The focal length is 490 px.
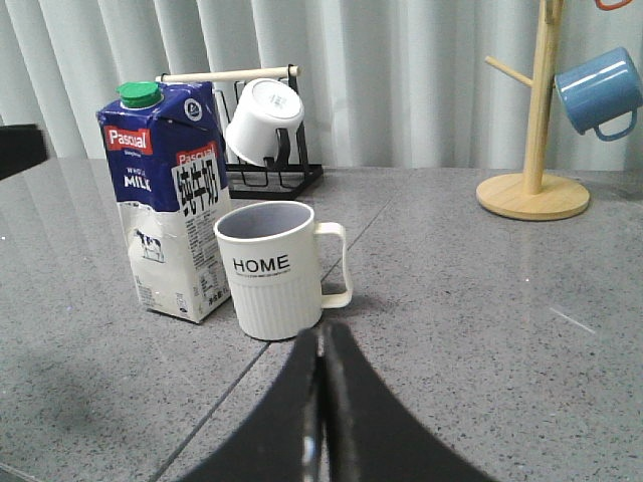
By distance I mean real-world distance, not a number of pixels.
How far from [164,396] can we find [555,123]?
0.61 m

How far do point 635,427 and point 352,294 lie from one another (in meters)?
0.24

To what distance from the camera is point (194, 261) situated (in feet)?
1.40

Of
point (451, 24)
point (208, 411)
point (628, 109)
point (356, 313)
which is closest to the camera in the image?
point (208, 411)

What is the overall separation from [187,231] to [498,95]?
503 millimetres

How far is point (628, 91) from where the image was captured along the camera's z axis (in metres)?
0.50

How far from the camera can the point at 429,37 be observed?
703 millimetres

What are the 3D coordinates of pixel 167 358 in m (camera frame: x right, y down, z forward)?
(-0.124, 0.106, 0.408)

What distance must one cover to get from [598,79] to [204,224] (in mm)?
422

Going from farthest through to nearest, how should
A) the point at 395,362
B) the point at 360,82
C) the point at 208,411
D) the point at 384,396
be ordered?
the point at 360,82, the point at 395,362, the point at 208,411, the point at 384,396

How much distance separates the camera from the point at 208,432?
0.33 m

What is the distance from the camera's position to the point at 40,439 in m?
0.34

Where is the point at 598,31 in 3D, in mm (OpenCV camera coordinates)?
(351, -248, 626)

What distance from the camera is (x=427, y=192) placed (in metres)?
0.68

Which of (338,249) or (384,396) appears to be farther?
(338,249)

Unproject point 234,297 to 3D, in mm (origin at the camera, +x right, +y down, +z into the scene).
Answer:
(-71, 57, 416)

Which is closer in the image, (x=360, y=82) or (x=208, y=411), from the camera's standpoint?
(x=208, y=411)

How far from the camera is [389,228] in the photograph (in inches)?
23.16

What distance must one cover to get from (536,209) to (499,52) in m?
0.25

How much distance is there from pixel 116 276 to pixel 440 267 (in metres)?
0.35

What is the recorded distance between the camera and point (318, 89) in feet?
2.66

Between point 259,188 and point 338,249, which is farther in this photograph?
point 259,188

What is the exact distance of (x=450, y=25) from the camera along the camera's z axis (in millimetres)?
701
